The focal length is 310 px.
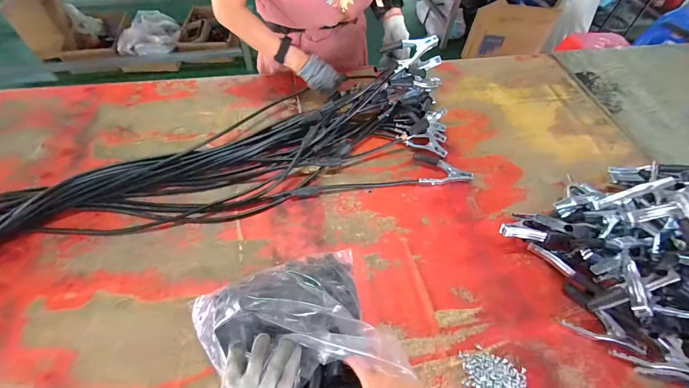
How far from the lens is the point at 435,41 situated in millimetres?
752

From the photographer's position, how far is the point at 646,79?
1.016 m

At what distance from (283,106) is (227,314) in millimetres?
588

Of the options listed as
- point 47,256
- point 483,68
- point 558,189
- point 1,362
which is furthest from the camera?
point 483,68

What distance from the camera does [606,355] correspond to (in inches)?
21.35

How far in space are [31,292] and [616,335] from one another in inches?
42.10

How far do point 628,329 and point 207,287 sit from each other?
77.7 cm

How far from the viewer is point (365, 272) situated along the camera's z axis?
2.001ft

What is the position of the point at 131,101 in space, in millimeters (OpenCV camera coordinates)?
(-603, -262, 864)

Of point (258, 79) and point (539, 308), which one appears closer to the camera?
point (539, 308)

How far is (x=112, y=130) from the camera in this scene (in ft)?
2.636

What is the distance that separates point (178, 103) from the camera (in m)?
0.880

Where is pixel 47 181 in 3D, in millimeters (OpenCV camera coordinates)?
(-692, -30, 712)

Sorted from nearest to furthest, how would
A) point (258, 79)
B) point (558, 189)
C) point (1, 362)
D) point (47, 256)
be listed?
point (1, 362)
point (47, 256)
point (558, 189)
point (258, 79)

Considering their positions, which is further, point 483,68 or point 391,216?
point 483,68

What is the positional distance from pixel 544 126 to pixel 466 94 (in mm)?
242

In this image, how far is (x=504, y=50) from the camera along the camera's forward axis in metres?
2.099

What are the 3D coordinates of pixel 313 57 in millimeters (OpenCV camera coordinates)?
(-84, -368, 824)

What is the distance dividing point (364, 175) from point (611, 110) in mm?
824

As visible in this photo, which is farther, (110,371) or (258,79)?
(258,79)

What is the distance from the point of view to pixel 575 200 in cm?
61.9

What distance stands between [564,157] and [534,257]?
34.3 cm

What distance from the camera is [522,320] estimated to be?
22.38 inches
